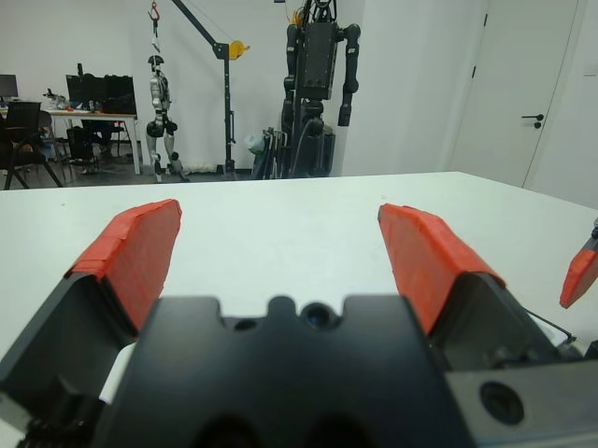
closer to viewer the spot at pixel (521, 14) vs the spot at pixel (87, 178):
the spot at pixel (521, 14)
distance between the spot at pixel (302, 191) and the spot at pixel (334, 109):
2.24 m
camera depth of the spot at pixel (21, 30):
2.97 m
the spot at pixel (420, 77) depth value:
2.60 m
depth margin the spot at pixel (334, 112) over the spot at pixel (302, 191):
1.95 m
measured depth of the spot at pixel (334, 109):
2.57 m
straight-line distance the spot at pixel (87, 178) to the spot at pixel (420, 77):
3.56 m
